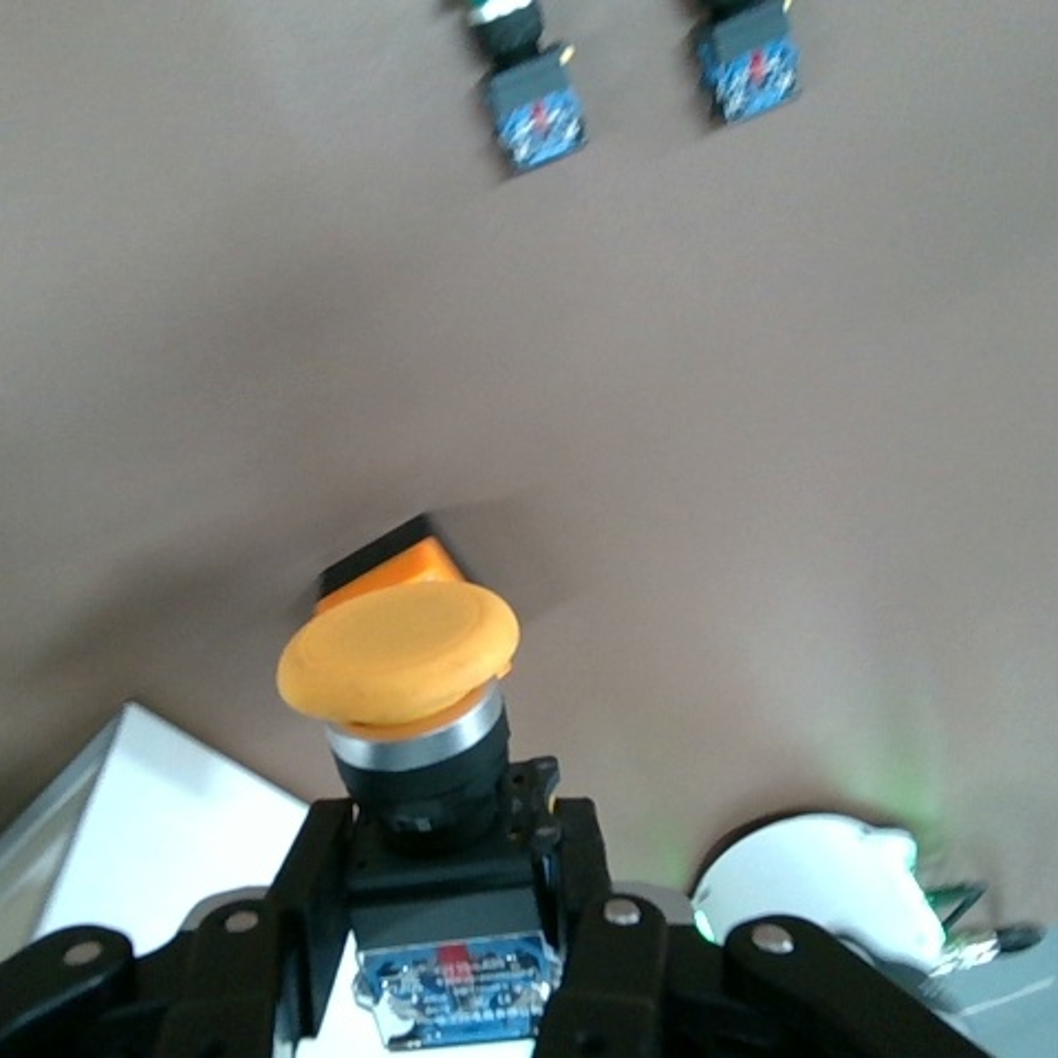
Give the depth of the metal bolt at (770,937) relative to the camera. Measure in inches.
4.2 in

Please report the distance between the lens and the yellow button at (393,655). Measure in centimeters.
13.5 cm

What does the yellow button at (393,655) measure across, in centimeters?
4.0 cm

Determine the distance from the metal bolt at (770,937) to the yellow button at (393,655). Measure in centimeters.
6.6 cm

